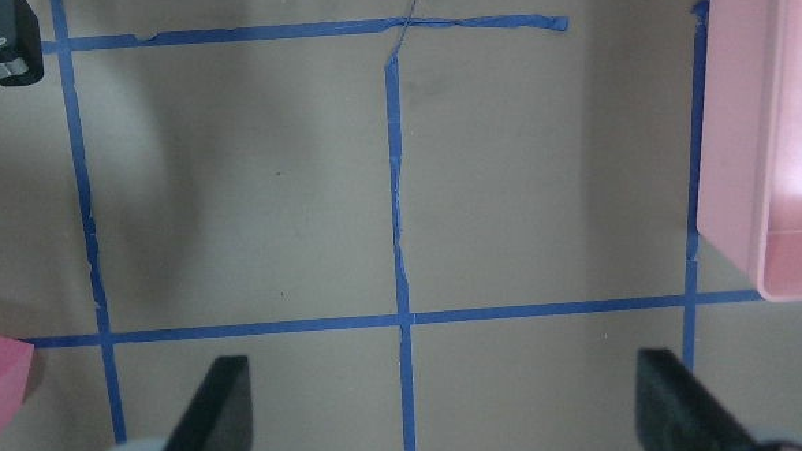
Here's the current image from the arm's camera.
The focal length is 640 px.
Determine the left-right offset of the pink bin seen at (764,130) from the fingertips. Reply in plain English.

The lateral move that lines the hand up with the pink bin seen at (764,130) is 22.0 centimetres right.

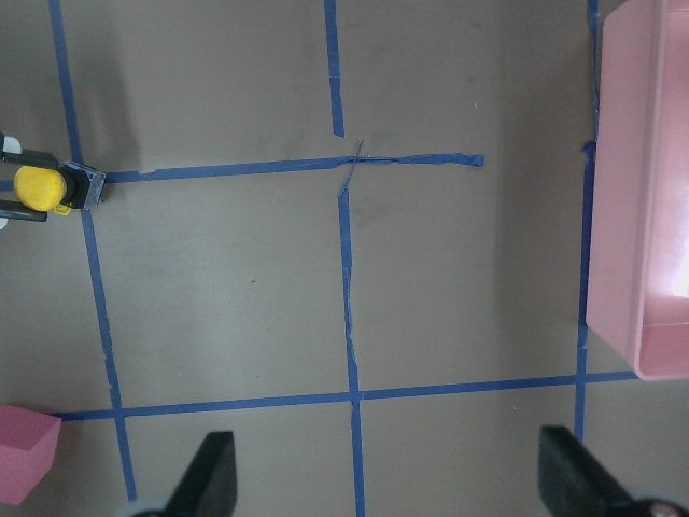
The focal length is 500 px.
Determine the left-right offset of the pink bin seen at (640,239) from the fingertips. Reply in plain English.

The lateral move that lines the hand up with the pink bin seen at (640,239) is 21.8 centimetres right.

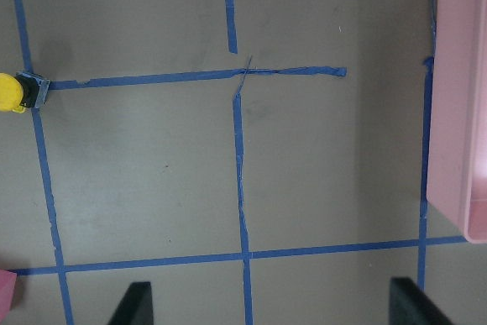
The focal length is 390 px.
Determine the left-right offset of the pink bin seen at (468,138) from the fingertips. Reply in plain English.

The lateral move that lines the hand up with the pink bin seen at (468,138) is 21.8 centimetres right.

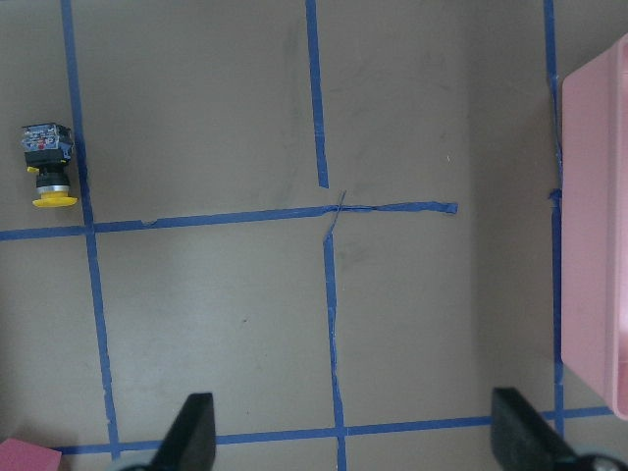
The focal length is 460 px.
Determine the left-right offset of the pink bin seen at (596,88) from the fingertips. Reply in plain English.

The lateral move that lines the hand up with the pink bin seen at (596,88) is 22.7 centimetres right.

